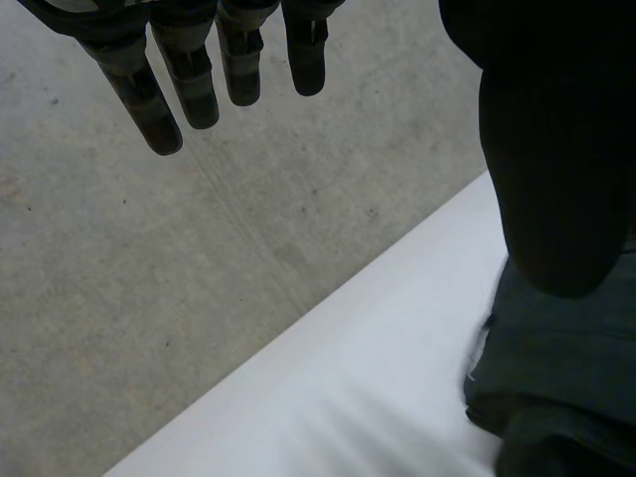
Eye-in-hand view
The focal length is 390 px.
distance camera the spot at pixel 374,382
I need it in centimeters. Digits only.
36.9
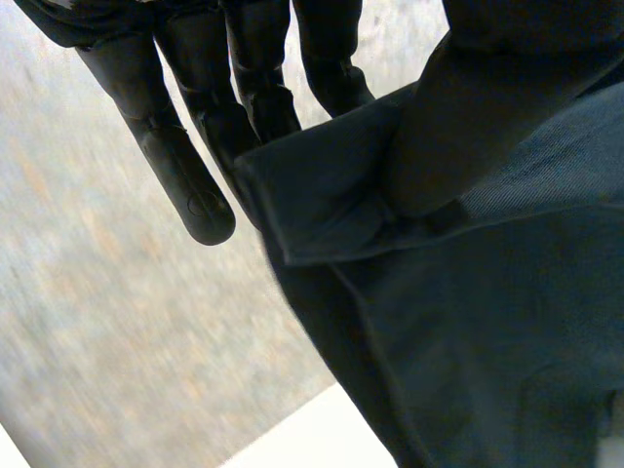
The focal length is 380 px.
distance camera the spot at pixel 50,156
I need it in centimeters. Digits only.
62.4
